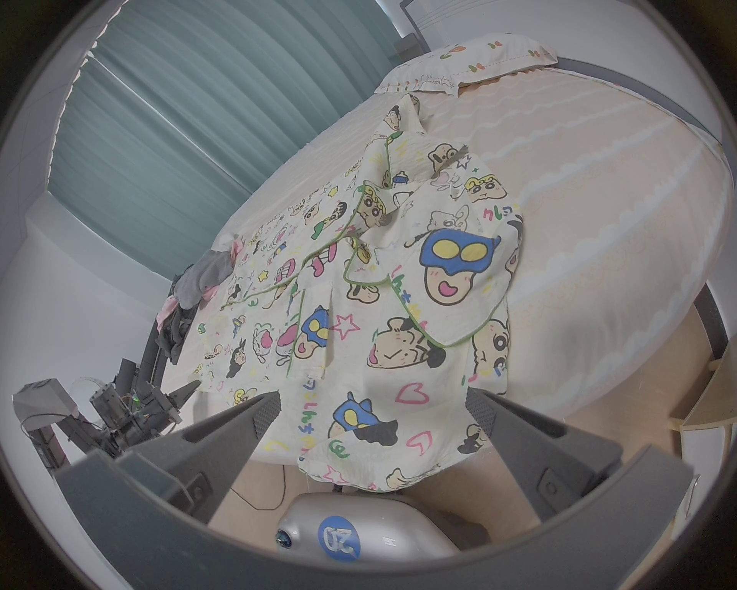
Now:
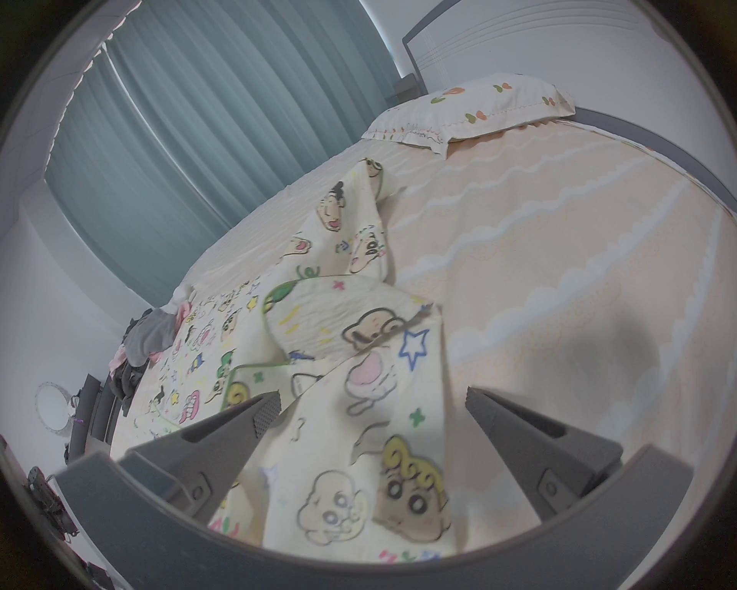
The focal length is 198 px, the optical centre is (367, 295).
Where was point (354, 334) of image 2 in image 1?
[433, 156]
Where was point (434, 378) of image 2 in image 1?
[477, 161]
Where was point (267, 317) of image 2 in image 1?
[388, 147]
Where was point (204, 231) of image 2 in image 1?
[226, 199]
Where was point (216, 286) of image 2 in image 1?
[272, 215]
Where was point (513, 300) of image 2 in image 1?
[507, 142]
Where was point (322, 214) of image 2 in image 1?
[388, 122]
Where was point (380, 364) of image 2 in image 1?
[447, 174]
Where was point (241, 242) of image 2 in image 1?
[280, 188]
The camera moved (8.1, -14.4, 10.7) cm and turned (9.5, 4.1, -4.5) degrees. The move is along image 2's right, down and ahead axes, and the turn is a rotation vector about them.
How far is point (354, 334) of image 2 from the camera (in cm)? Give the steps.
Same point in image 1: (433, 156)
Lens distortion: too large to triangulate
Estimated depth ≈ 11.7 cm
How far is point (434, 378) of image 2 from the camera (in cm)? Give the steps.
Same point in image 1: (477, 161)
Lens distortion: too large to triangulate
Estimated depth ≈ 9.2 cm
